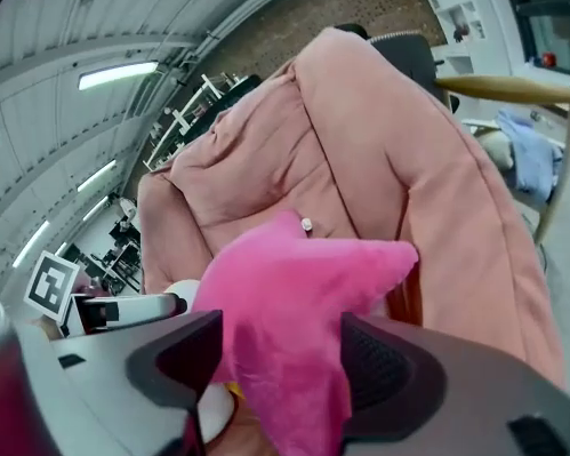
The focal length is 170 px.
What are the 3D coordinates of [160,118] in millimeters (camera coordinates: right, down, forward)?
(-2874, -2568, 3086)

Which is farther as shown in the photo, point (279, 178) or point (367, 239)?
point (279, 178)

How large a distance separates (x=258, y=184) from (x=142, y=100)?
3.978 metres

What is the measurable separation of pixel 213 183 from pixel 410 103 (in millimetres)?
354

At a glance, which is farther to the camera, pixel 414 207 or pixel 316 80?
pixel 316 80

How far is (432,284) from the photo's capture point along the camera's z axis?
0.438 ft

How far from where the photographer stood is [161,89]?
231.6 cm

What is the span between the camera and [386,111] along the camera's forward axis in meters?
0.158

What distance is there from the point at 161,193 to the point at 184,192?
0.229ft

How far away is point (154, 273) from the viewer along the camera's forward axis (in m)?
0.337

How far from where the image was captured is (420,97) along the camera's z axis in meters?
0.125

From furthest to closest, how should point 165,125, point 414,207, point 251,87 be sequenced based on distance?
point 165,125
point 251,87
point 414,207

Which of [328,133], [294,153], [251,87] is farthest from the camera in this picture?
[251,87]

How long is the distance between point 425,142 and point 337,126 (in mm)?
127

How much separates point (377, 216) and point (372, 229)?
0.024 metres

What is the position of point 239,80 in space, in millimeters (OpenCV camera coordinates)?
(-683, -2255, 2124)

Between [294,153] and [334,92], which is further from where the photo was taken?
[294,153]

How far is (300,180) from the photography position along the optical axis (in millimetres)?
315

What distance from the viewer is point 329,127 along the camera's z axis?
9.51 inches

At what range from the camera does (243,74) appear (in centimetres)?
238.5

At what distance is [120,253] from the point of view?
91.83 inches

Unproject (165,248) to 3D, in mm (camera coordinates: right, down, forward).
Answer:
(-280, 48, 353)

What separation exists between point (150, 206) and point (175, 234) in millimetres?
108
